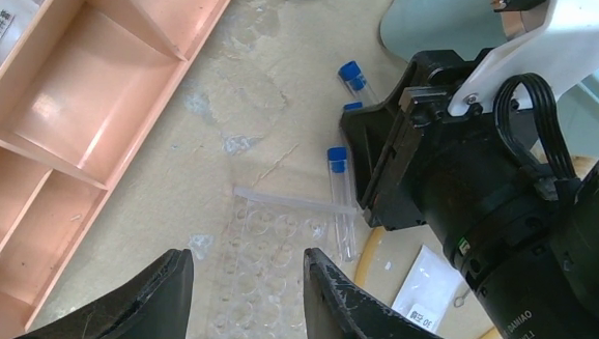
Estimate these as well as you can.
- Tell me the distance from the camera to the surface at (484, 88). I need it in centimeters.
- 19.2 cm
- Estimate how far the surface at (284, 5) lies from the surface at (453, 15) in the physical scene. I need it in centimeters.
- 10.9 cm
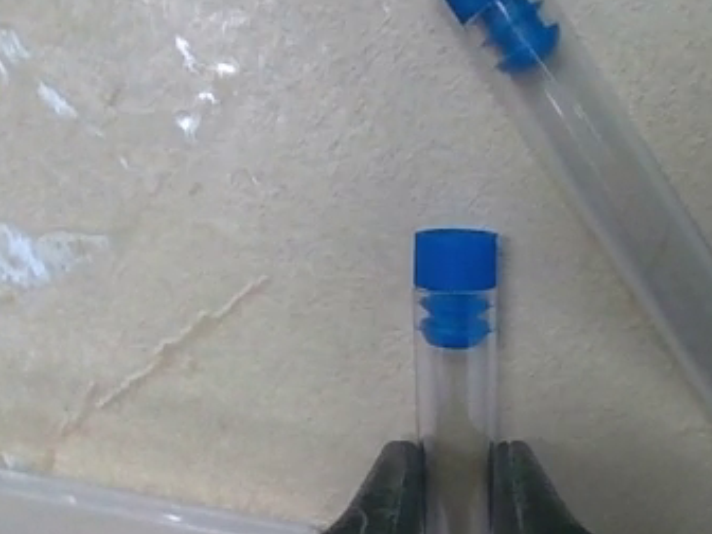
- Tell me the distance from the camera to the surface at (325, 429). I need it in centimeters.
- 15.2 cm
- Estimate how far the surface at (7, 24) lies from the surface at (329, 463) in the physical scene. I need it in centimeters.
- 8.4 cm
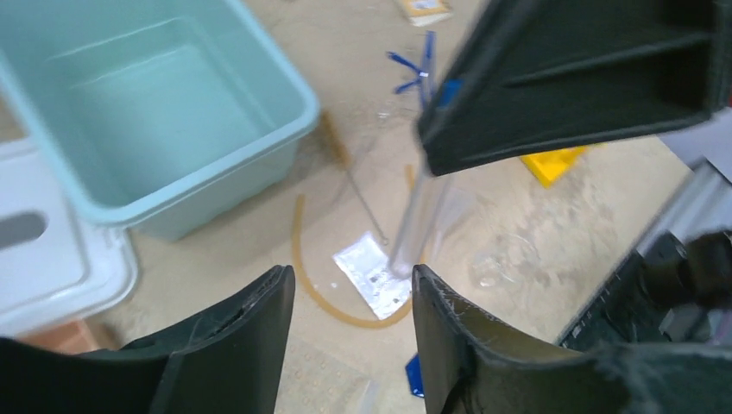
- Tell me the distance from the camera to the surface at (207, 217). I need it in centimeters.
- 40.9 cm
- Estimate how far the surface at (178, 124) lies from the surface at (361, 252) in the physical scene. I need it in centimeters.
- 27.7 cm
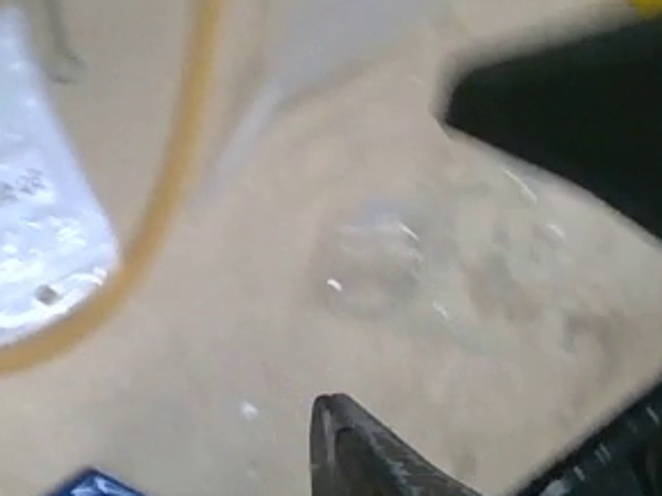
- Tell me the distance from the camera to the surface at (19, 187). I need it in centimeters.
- 30.1 cm
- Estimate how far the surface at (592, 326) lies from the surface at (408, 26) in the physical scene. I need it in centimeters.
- 16.1 cm
